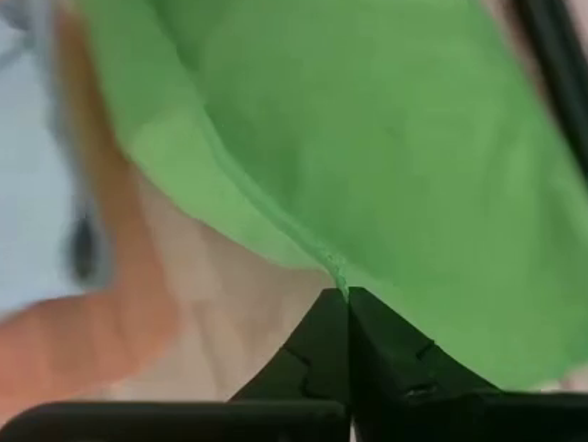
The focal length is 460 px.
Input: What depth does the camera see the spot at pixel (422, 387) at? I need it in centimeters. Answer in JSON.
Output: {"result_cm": 6.1}
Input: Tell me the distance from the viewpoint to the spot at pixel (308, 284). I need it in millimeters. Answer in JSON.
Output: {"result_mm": 287}
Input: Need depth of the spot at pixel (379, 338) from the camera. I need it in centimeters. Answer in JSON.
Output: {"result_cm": 7.7}
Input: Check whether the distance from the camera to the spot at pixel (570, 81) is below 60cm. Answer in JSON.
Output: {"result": true}
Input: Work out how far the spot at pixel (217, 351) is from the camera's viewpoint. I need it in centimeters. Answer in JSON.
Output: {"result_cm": 29.4}
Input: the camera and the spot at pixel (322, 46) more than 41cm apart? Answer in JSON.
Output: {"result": false}
